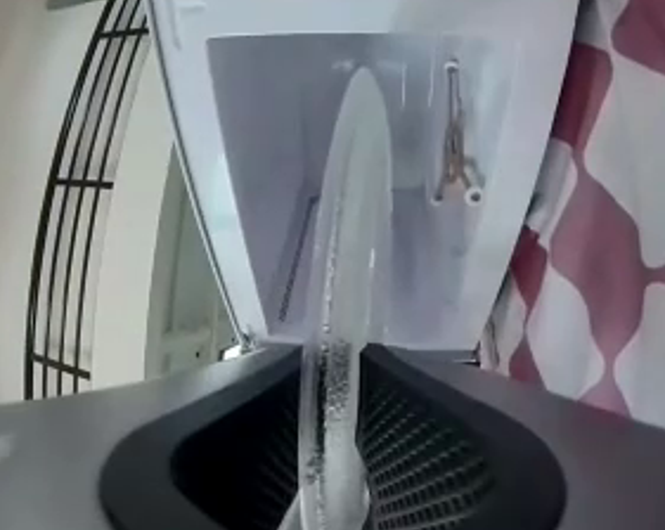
Depth-wise, of the spot at [252, 292] and the spot at [55, 20], the nearer is the spot at [252, 292].
distance from the spot at [50, 93] to the spot at [512, 209] is roughly 2939 mm
Between the spot at [438, 427] and the spot at [512, 209], the lens is nearest to the spot at [438, 427].
Straight-line distance, the spot at [55, 20] to the spot at [164, 386]: 3285 mm.
The spot at [50, 93] sits 1968 mm from the camera.
The range from the camera to the spot at [164, 386] is 87 mm.
